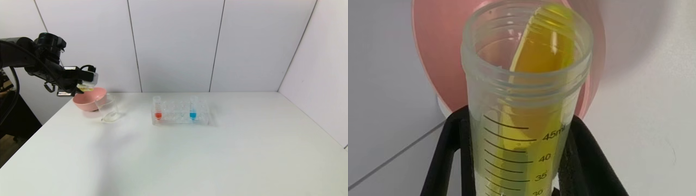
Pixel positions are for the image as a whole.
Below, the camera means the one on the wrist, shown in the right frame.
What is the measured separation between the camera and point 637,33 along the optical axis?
0.255 m

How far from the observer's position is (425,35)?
278mm

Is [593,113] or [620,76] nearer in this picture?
[620,76]

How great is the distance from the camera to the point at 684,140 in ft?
0.882

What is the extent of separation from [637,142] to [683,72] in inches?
2.82

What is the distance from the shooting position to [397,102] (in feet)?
1.219

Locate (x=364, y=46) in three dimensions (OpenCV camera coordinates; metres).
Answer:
(-0.143, -0.047, 0.311)

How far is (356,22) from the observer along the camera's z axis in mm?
296

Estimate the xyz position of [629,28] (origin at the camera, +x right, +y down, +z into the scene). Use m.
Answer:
(0.073, -0.047, 0.257)

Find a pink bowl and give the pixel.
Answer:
(450, 36)

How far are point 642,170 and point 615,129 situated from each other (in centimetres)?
4.1

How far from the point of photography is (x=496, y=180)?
0.116 metres

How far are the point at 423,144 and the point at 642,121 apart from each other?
0.894ft

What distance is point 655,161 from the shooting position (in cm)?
29.2

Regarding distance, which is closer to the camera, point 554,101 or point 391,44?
point 554,101

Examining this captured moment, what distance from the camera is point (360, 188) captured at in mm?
368

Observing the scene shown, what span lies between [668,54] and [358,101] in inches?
10.55

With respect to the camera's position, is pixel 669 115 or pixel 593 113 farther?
pixel 593 113
